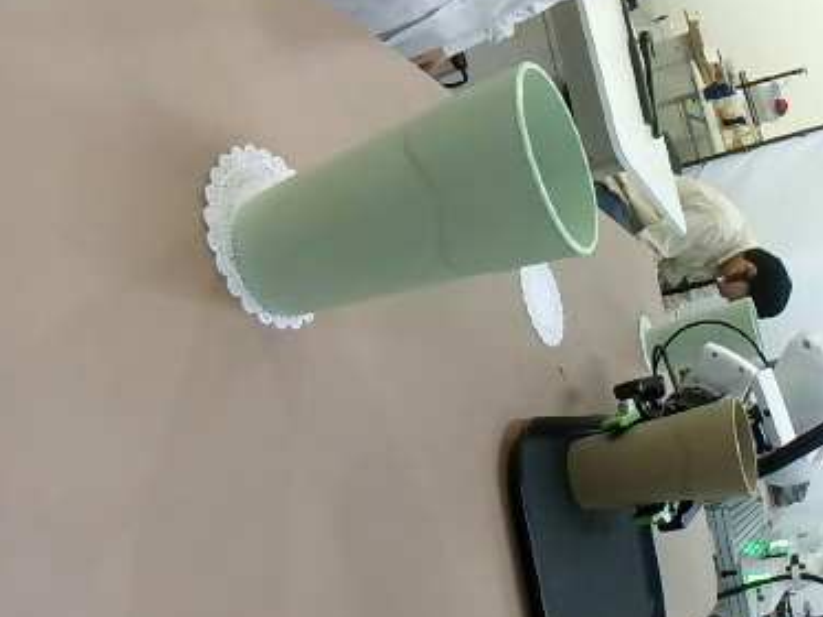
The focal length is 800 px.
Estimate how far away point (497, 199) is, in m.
0.31
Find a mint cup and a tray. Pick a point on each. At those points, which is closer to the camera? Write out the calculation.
Mint cup: at (420, 206), depth ≈ 31.8 cm
Tray: at (581, 596), depth ≈ 67.2 cm
Depths: 31.8 < 67.2
Closer: mint cup
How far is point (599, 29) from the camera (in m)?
1.45
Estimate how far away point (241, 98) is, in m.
0.39
